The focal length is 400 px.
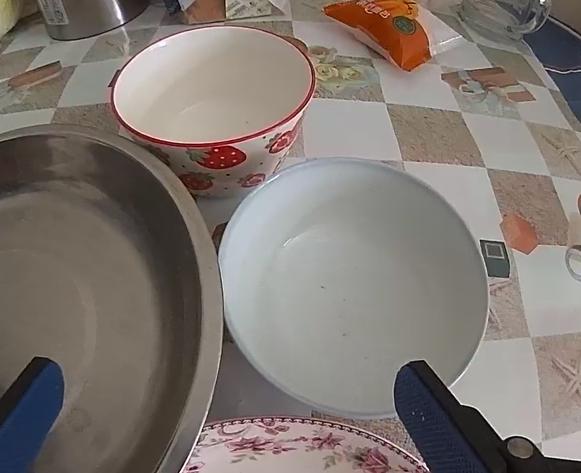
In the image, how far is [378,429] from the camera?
17.2cm

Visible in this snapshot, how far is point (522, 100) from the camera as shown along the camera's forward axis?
313 mm

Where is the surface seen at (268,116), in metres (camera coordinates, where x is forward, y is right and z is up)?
(0.270, -0.014, 0.084)

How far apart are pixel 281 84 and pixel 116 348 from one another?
0.183 m

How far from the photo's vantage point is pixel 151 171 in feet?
0.563

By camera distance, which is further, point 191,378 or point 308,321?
point 308,321

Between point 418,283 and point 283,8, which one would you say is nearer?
point 418,283

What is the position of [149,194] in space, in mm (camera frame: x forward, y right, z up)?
(173, -64, 19)

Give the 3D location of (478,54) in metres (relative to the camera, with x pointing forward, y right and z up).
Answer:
(0.346, 0.200, 0.183)

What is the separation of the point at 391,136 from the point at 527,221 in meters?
0.114

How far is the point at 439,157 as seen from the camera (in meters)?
0.263

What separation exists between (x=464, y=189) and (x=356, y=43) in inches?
6.90

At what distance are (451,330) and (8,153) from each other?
9.73 inches

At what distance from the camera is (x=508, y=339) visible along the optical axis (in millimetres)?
198

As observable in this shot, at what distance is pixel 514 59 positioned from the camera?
1.154 ft

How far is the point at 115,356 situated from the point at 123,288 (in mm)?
32

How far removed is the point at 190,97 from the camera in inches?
10.47

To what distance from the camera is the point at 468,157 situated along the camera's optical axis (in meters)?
0.266

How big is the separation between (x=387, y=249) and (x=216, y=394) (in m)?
0.108

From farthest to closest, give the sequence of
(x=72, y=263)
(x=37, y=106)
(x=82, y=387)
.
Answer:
(x=37, y=106), (x=72, y=263), (x=82, y=387)

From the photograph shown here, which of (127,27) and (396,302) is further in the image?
(127,27)

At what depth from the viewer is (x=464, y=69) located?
32.6 centimetres

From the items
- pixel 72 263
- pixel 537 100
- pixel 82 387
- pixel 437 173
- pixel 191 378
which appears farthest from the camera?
pixel 537 100
